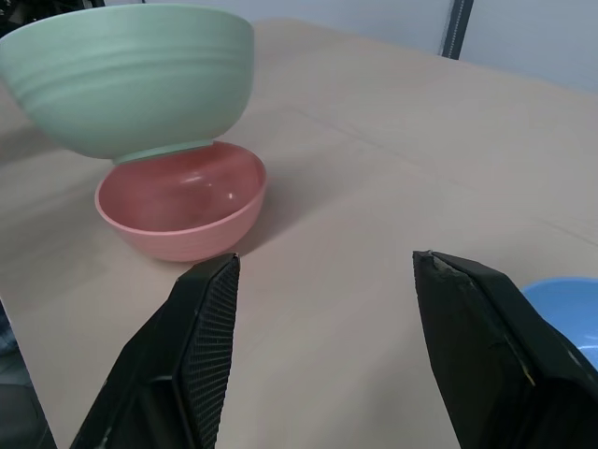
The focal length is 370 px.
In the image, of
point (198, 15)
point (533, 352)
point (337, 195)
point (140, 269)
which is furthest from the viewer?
point (337, 195)

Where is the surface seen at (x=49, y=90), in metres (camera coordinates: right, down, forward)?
(-0.122, -0.068, 0.185)

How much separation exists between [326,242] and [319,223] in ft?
0.08

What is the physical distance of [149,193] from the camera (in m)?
0.33

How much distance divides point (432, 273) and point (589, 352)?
206mm

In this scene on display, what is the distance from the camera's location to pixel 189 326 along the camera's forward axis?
0.07 metres

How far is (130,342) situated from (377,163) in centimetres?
38.3

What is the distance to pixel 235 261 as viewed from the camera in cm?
10.0

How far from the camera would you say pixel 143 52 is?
0.18 metres

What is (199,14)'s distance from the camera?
0.18 m

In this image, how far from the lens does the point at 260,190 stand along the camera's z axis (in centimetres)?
27.5

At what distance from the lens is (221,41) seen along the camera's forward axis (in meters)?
0.20

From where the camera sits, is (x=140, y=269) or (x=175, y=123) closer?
(x=175, y=123)

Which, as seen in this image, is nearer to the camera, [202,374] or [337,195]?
[202,374]

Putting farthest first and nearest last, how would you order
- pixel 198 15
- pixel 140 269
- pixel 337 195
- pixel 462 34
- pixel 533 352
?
pixel 462 34, pixel 337 195, pixel 140 269, pixel 198 15, pixel 533 352

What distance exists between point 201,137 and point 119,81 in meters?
0.06

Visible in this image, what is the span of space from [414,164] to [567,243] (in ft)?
0.54

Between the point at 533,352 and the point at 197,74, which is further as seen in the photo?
the point at 197,74

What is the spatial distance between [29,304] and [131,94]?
7.58 inches

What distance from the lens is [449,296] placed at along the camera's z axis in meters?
0.08

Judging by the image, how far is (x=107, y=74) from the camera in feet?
0.59

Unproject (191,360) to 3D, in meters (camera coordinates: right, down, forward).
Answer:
(-0.017, 0.023, 0.062)

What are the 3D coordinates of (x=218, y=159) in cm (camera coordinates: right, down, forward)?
(-6.8, -6.0, 34.3)
